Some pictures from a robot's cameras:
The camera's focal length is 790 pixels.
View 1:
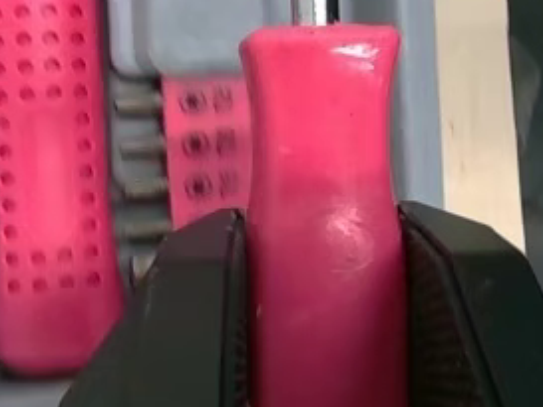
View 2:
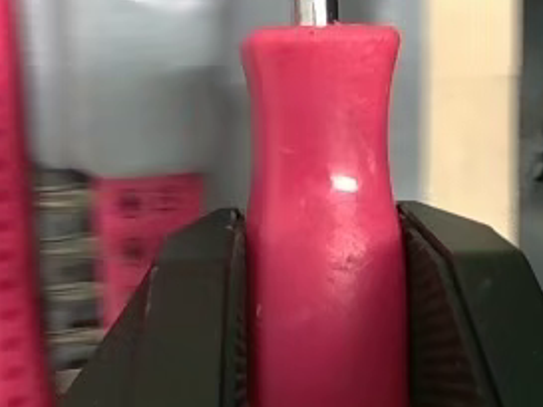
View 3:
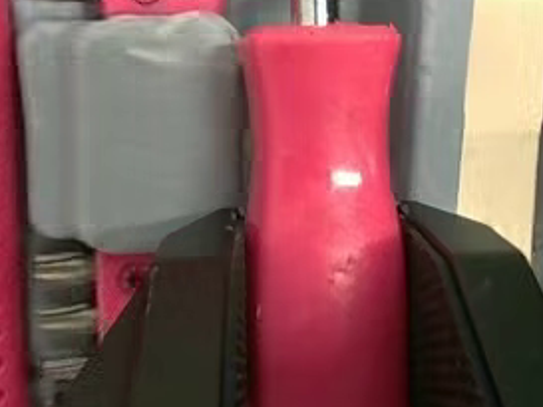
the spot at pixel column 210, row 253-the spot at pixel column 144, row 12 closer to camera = spot at pixel column 210, row 253
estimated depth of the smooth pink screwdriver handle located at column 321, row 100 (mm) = 87
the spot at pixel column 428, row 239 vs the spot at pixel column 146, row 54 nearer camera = spot at pixel column 428, row 239
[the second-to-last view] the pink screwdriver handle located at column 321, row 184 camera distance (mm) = 87
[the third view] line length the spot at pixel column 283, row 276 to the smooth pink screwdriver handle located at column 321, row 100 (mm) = 20
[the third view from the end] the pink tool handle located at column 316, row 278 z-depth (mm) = 86
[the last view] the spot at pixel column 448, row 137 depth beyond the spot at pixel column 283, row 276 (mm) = 32
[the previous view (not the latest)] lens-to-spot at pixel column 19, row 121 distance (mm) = 128
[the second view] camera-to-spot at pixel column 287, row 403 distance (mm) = 88
